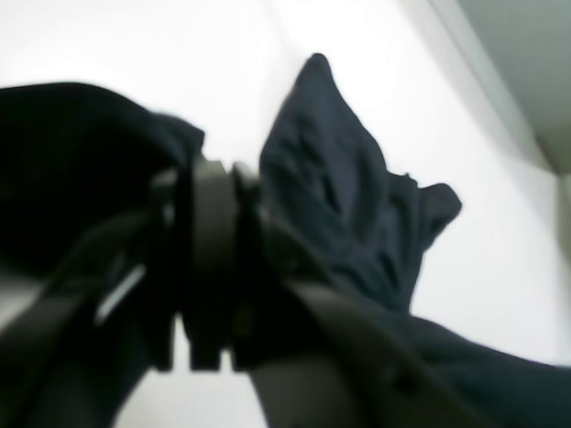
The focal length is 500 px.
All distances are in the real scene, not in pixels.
* **the spot at x=261, y=140 to the spot at x=362, y=34 straight line:** 7 inches
* **farther from camera (the spot at x=505, y=65 vs the spot at x=54, y=79):** the spot at x=505, y=65
* **the spot at x=353, y=248 distance from viewpoint:** 14 inches
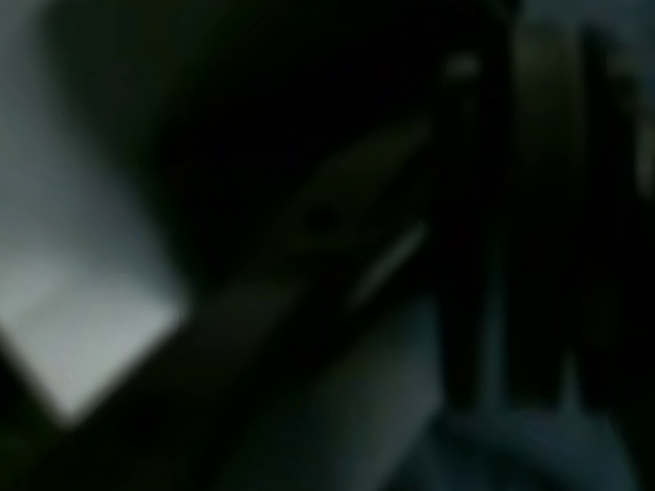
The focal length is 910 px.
* **the spot at x=14, y=241 to the spot at x=189, y=284 straight line:** 1 inch
* **the spot at x=14, y=241 distance from viewpoint:** 6 inches
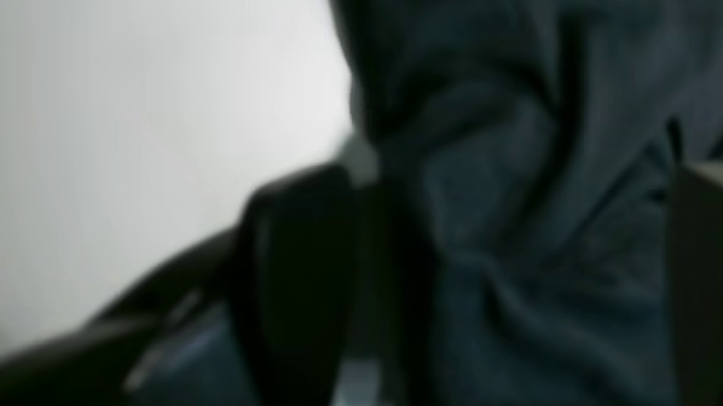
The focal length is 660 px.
* **the spot at x=180, y=102 to the spot at x=70, y=93 straight line:** 1 inch
* **the spot at x=180, y=102 distance from viewpoint:** 7 inches
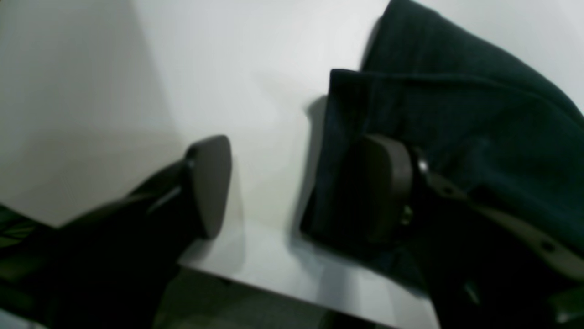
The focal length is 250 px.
* **the spot at x=393, y=19 to the spot at x=217, y=128 straight line:** 4 inches
* **the spot at x=75, y=19 distance from viewpoint:** 5 inches
